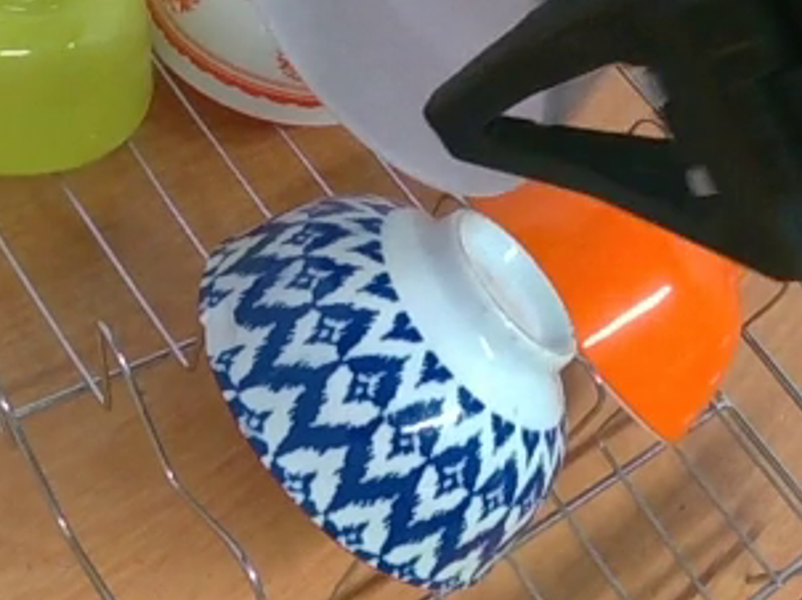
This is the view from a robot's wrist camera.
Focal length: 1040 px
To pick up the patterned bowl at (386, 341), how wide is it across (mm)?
100 mm or so.
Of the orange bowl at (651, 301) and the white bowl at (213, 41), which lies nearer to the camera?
Looks like the orange bowl.
